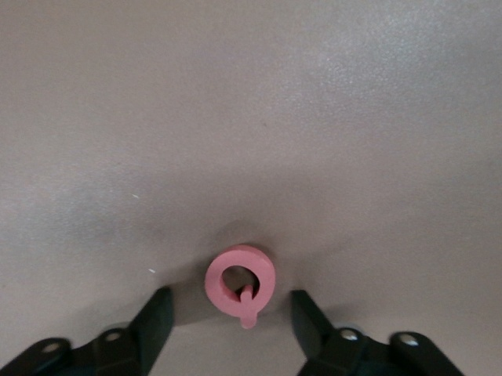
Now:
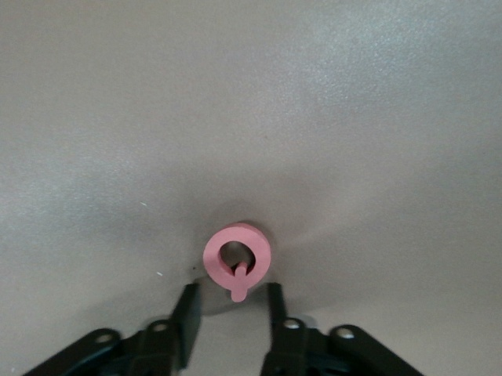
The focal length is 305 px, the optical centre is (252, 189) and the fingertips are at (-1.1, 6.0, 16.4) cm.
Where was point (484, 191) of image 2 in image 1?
[494, 197]
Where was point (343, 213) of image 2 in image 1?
[350, 223]
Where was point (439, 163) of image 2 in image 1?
[448, 171]
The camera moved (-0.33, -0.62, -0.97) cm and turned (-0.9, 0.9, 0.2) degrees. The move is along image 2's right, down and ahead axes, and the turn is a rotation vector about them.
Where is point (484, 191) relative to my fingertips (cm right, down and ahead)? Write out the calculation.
In image 1: (494, 197)
Lens distortion: small
Corrected for the turn = (494, 197) rotated by (0.9, -0.9, -0.2) degrees = (486, 191)
Shift in x = 486 - 484 = 2 px, too small to triangulate
Estimated depth ≈ 14.6 cm
Right of the camera = (x - centre x) · depth / focal length = (484 - 252) · 14.6 / 305 = 11.1 cm
Down from the camera = (y - centre y) · depth / focal length = (191 - 189) · 14.6 / 305 = 0.1 cm
Offset = (right, down, depth) - fingertips = (11.1, 0.1, 14.6) - (-1.1, 6.0, 16.4) = (12.2, -5.9, -1.8) cm
Would closing now pinch that exact spot? no
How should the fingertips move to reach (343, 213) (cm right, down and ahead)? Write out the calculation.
In image 1: (350, 223)
Lens distortion: small
Corrected for the turn = (350, 223) rotated by (0.9, -0.9, -0.2) degrees = (345, 218)
Shift in y = 218 - 213 = 5 px, too small to triangulate
Estimated depth ≈ 15.0 cm
Right of the camera = (x - centre x) · depth / focal length = (343 - 252) · 15.0 / 305 = 4.5 cm
Down from the camera = (y - centre y) · depth / focal length = (213 - 189) · 15.0 / 305 = 1.2 cm
Offset = (right, down, depth) - fingertips = (4.5, 1.2, 15.0) - (-1.1, 6.0, 16.4) = (5.6, -4.8, -1.4) cm
Would closing now pinch that exact spot? no
